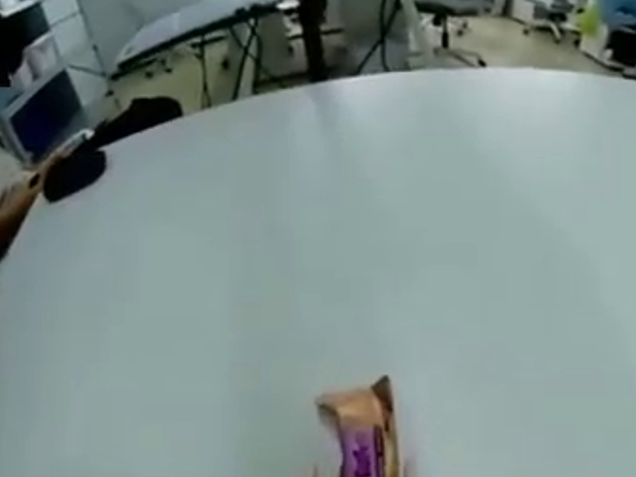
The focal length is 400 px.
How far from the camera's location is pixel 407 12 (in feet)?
5.581

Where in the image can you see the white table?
(504, 277)

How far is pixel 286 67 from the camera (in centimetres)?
267.5

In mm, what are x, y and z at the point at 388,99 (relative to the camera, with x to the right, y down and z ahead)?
(77, -164, 440)

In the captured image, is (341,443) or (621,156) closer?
(341,443)

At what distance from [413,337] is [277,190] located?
0.179 metres

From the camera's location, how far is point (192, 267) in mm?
286

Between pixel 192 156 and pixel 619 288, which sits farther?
pixel 192 156

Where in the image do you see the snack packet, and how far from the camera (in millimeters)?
(362,476), 147 millimeters

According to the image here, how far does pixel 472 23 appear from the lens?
3.448m

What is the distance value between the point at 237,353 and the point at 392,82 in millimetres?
393

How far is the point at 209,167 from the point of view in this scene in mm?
387

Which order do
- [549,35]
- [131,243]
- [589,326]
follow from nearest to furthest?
[589,326] < [131,243] < [549,35]

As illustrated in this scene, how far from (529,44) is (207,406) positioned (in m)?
3.821

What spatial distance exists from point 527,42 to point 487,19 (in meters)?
0.878

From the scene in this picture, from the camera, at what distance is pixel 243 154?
1.291 feet

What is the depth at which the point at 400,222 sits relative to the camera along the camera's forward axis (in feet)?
0.934

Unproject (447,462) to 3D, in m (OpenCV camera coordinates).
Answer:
(0.061, 0.104, 0.160)

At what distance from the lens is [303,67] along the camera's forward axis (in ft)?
8.734
